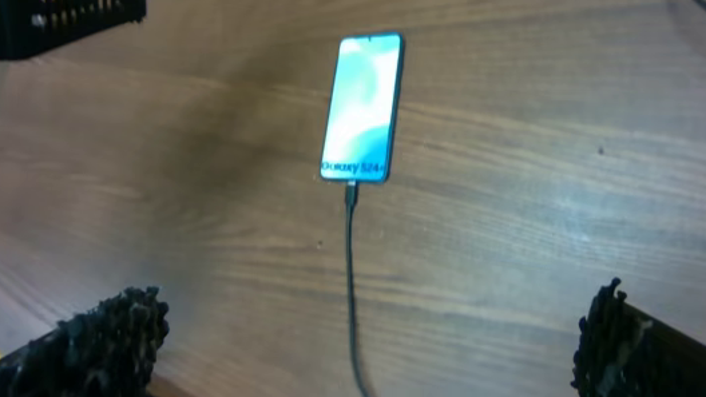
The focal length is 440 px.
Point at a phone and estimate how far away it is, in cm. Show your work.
Location: (368, 76)
Opposite edges: (353, 179), (371, 35)
Apparent span = sqrt((371 - 353)^2 + (179 - 35)^2) = 145 px
Real span ≈ 15.7 cm
Depth = focal length * real span / apparent span = 440 * 15.7 / 145 = 47.6 cm
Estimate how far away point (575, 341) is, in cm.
32.8
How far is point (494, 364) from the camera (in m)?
0.347
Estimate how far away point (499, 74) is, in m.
0.406
